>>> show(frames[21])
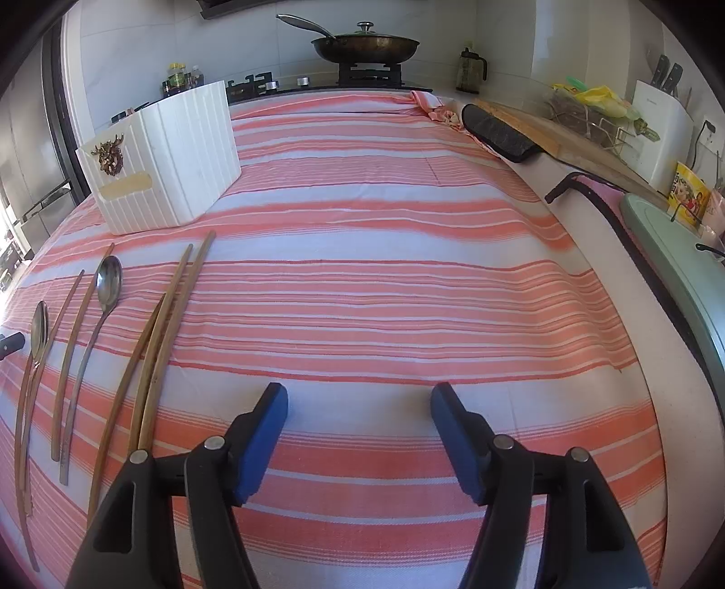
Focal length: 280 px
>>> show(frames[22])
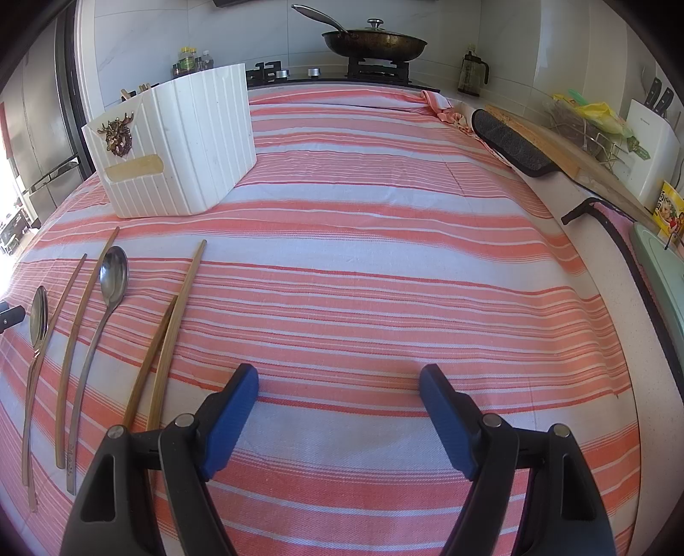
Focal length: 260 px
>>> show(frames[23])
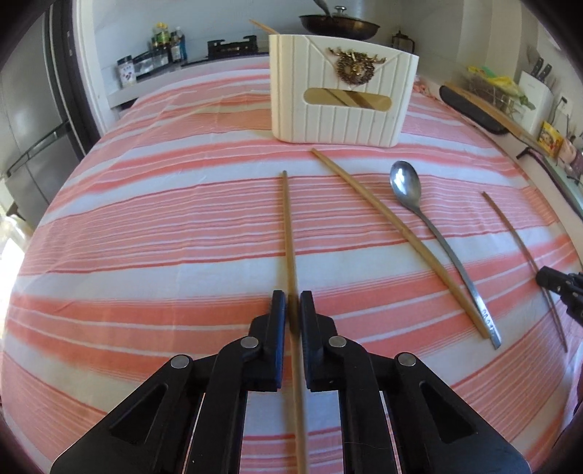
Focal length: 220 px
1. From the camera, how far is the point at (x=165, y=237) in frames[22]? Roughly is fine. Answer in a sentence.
That's 0.18 metres.
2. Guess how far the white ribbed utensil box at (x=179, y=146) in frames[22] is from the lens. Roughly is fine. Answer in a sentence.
The camera is 0.15 metres from the white ribbed utensil box at (x=179, y=146) in frames[22].
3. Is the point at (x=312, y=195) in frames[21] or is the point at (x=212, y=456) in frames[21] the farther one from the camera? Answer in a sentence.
The point at (x=312, y=195) in frames[21] is more distant.
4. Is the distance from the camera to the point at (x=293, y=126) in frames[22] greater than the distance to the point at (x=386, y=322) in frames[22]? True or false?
True
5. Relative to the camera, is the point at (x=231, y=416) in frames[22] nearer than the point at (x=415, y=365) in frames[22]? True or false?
True
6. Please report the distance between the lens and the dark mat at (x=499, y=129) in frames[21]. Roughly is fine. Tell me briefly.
0.28 metres or so.
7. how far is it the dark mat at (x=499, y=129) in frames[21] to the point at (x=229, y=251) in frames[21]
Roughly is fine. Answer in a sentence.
It comes to 0.36 metres.
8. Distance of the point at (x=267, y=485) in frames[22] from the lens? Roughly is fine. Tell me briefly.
Maybe 0.09 metres.
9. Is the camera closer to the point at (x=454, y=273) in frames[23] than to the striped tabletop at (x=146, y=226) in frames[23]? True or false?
True
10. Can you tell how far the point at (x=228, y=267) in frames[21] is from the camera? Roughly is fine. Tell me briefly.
About 0.18 metres.
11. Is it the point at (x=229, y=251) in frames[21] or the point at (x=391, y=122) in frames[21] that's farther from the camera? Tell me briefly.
The point at (x=391, y=122) in frames[21], I'd say.
